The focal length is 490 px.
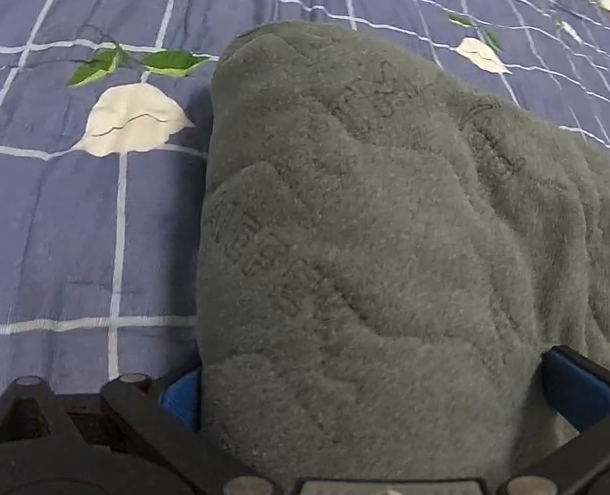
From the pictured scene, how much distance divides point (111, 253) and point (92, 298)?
18 mm

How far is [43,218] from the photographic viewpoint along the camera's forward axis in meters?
0.16

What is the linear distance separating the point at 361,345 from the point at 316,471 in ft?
0.10

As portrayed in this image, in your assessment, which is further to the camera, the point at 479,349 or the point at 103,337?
the point at 103,337

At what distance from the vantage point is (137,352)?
15.2 centimetres

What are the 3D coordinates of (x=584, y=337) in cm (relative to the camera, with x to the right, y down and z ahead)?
(9.3, 3.2, 14.2)

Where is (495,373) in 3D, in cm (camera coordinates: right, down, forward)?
(4.8, 3.3, 11.5)

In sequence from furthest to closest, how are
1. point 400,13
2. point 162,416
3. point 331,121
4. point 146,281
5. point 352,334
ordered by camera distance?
point 400,13, point 146,281, point 331,121, point 352,334, point 162,416

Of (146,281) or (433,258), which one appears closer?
(433,258)

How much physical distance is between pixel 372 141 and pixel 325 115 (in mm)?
15

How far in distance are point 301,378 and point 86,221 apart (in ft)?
0.34

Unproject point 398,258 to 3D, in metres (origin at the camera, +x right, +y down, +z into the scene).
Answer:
(0.022, 0.003, 0.116)

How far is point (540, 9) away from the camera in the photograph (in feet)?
1.56

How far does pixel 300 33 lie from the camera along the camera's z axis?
0.15m

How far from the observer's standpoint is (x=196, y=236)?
0.18 metres

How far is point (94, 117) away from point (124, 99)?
1.7 cm

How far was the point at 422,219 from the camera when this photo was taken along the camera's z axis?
121 millimetres

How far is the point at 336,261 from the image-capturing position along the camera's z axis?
114 mm

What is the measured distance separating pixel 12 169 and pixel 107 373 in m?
0.08

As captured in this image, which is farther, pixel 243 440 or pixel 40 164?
pixel 40 164

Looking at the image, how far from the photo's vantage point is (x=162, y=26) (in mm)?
221

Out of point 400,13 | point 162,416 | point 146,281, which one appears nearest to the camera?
point 162,416

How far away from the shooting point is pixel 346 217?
4.65 inches
